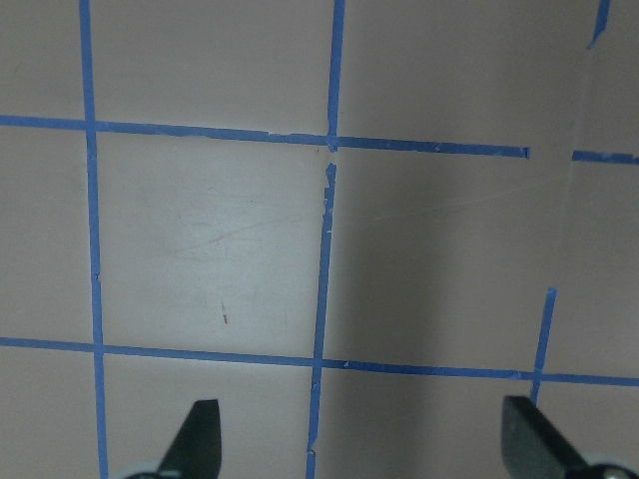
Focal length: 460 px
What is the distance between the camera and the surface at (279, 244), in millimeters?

478 mm

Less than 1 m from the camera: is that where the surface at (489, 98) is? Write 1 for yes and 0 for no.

1

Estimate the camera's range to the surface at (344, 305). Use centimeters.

49.1 cm

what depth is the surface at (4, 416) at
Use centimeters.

52.5 cm

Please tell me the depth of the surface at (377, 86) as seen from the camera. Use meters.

0.443 m

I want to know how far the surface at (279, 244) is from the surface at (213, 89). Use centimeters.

16.5 cm

